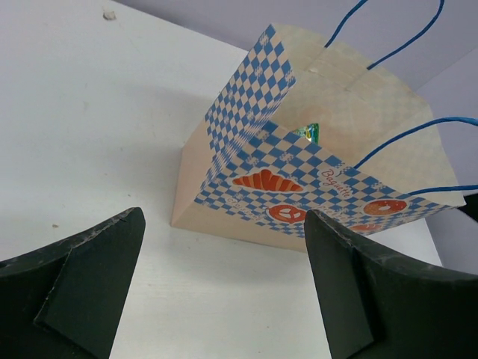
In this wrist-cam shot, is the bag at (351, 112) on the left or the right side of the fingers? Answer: Right
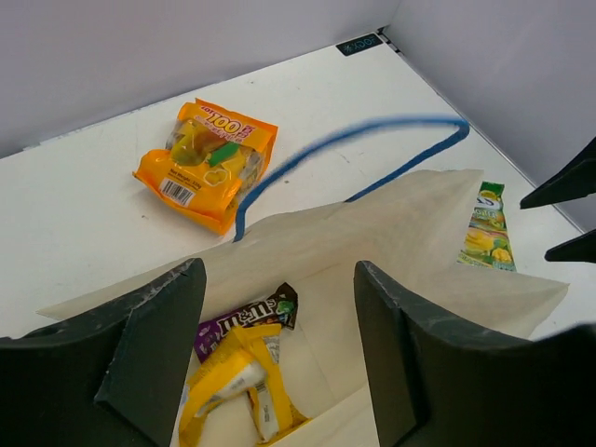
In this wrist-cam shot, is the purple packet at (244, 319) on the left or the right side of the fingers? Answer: Left
